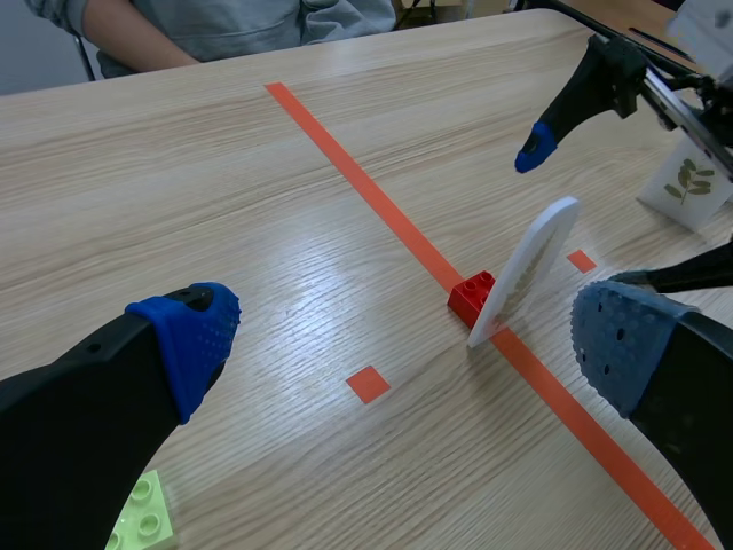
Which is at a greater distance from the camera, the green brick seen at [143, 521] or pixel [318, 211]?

pixel [318, 211]

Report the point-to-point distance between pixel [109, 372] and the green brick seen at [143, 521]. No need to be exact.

about 179 mm

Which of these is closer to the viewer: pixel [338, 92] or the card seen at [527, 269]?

the card seen at [527, 269]

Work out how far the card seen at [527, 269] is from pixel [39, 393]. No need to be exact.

about 255 mm

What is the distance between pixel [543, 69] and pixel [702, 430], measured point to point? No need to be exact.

about 603 mm

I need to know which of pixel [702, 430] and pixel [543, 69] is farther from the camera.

pixel [543, 69]

